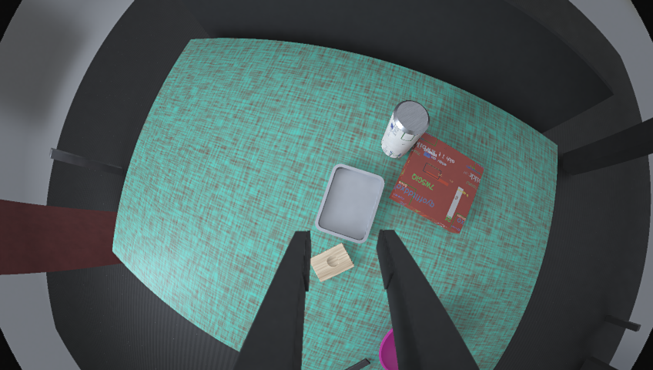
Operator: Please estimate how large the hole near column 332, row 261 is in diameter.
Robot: ~2 centimeters
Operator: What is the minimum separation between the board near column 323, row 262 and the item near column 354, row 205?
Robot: ~1 centimeter
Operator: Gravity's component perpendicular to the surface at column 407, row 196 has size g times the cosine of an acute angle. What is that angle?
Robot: ~0 degrees
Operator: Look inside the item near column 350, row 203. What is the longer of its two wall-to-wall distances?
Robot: ~11 centimeters
